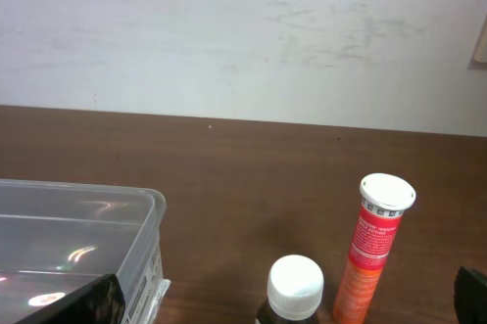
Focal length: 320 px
[request] Is the white cap at (296, 278) small enough across to fit a 2 in opening?
[reply] Yes.
[request] Could you estimate how far the white cap at (296, 278) is from the camera? Use inches. Roughly is fine. Digits only.
[reply] 6
